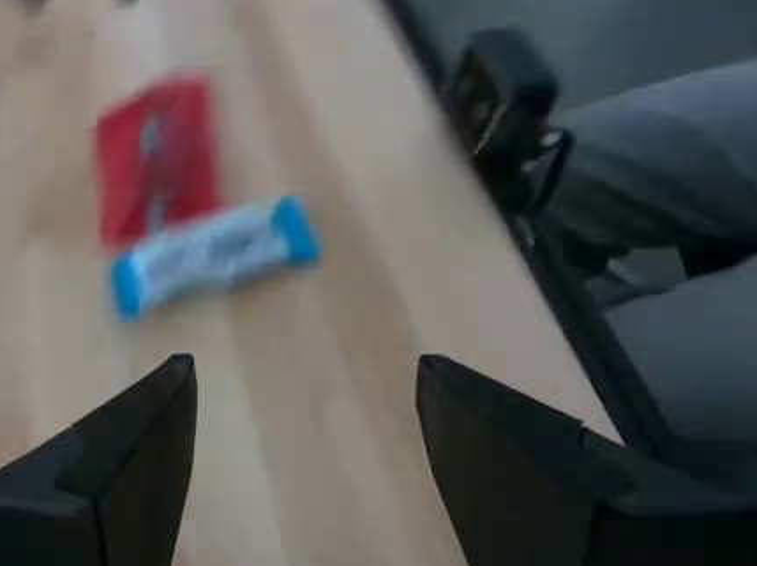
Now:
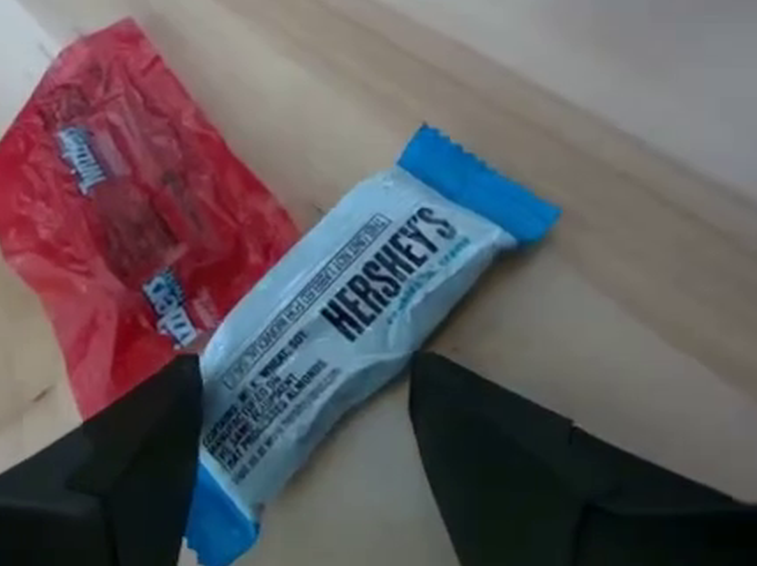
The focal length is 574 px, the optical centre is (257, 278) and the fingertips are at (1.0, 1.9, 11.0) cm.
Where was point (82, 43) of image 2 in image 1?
[174, 81]
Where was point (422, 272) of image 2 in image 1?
[251, 250]
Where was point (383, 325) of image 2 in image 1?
[225, 264]
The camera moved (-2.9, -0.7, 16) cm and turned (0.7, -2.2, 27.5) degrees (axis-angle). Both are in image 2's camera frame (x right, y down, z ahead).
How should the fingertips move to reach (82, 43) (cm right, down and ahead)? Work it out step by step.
Match in image 1: (174, 81)
Lens distortion: small
Corrected for the turn = (174, 81) rotated by (-0.7, 2.2, -27.5) degrees = (117, 145)
Shift in y = 145 - 43 = 102 px
Pixels from centre = 145 - 278 = -133 px
Depth = (focal length * move down - pixels from centre * move ahead) / shift = (574 * (-0.7) - (-133) * 16) / 102 = (-401.8 - (-2128)) / 102 = 1726.2 / 102 = 16.9 cm
Right of the camera = (x - centre x) * depth / focal length = (82 - 257) * 16.9 / 574 = -5.2 cm
Down from the camera = (y - centre y) * depth / focal length = (43 - 278) * 16.9 / 574 = -6.9 cm
Offset = (right, down, depth) - fingertips = (-5.2, -6.9, 16.9) - (1.0, 1.9, 11.0) = (-6.2, -8.8, 5.9) cm
Between the fingers? no
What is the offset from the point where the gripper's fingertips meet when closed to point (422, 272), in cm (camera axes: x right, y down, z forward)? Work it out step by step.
Match in image 1: (251, 250)
Lens distortion: small
Corrected for the turn = (251, 250) rotated by (-0.7, 2.2, -27.5) degrees = (262, 258)
Shift in x = 262 - 422 = -160 px
Pixels from centre = 262 - 257 = 5 px
Depth = (focal length * move right - pixels from centre * move ahead) / shift = (574 * (-2.9) - 5 * 16) / (-160) = (-1664.6 - 80) / (-160) = -1744.6 / (-160) = 10.9 cm
Right of the camera = (x - centre x) * depth / focal length = (422 - 257) * 10.9 / 574 = 3.1 cm
Down from the camera = (y - centre y) * depth / focal length = (272 - 278) * 10.9 / 574 = -0.1 cm
Offset = (right, down, depth) - fingertips = (3.1, -0.1, 10.9) - (1.0, 1.9, 11.0) = (2.1, -2.0, -0.1) cm
Between the fingers? no
